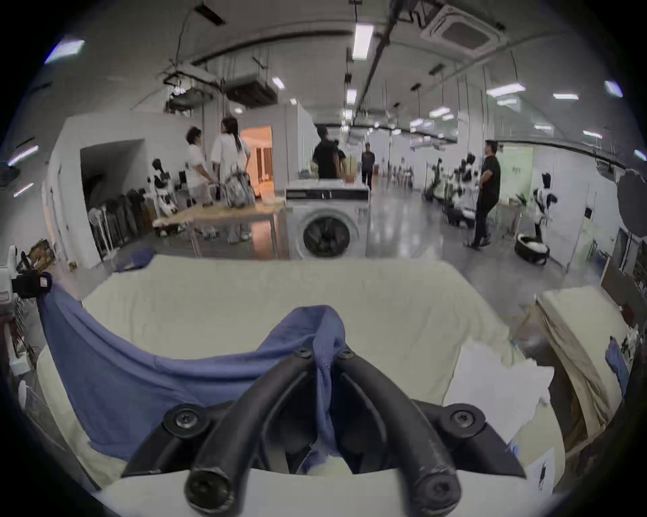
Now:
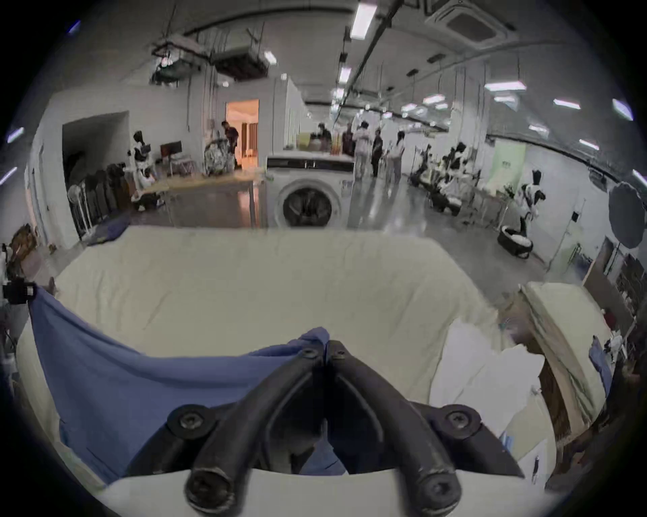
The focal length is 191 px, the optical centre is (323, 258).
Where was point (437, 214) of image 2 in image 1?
[453, 229]
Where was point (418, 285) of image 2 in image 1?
[432, 308]
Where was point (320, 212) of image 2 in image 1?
[339, 237]
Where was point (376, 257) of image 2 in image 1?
[394, 283]
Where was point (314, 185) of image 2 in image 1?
[332, 214]
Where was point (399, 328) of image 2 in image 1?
[415, 349]
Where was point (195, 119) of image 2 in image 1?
[210, 146]
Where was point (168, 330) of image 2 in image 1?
[206, 356]
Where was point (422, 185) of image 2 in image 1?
[436, 200]
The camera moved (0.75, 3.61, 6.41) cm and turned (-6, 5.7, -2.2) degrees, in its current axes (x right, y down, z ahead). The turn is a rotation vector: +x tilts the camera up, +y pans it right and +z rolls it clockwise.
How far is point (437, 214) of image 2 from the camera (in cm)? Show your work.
In image 1: (453, 229)
Lens distortion: too large to triangulate
Depth by eye ≈ 334.7 cm
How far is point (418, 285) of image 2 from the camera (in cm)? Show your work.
In image 1: (432, 308)
Lens distortion: too large to triangulate
Depth by eye ≈ 56.2 cm
